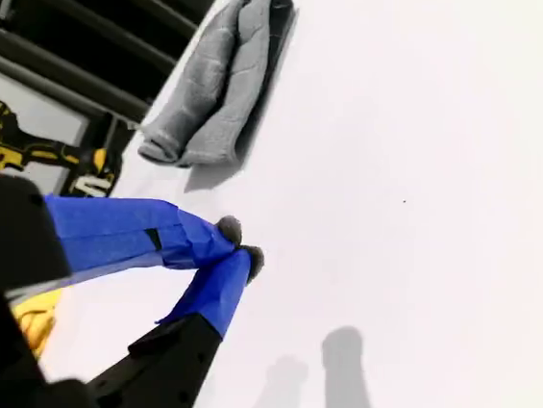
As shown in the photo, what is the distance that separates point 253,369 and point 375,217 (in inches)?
3.70

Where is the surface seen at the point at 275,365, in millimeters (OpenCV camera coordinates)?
(2, 73, 195)

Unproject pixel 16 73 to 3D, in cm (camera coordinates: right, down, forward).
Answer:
(-177.2, -90.6, 307.6)

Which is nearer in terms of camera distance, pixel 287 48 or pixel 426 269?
pixel 426 269

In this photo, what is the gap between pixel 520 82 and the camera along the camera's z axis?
14.8 centimetres

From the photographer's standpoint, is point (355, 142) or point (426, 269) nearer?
point (426, 269)

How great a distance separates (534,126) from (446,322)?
6.8cm

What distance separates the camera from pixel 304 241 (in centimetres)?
21.6

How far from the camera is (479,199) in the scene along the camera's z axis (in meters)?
0.143

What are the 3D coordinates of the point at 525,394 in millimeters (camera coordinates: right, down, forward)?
(64, 48, 108)

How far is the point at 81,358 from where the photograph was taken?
0.428 m

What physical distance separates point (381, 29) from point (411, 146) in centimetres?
9.6

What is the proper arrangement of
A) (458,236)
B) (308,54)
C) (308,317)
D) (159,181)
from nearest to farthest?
1. (458,236)
2. (308,317)
3. (308,54)
4. (159,181)

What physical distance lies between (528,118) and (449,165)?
29mm

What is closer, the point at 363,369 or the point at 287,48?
the point at 363,369

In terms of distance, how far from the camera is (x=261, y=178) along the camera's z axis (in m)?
0.287

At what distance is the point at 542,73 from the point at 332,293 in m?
0.111

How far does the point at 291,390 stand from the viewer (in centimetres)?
17.9

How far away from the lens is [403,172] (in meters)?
0.178

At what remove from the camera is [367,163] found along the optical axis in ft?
0.657

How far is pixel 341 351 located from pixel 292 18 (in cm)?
29.1

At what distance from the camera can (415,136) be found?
0.594 ft

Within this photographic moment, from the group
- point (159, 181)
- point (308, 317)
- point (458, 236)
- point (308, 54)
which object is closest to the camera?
point (458, 236)
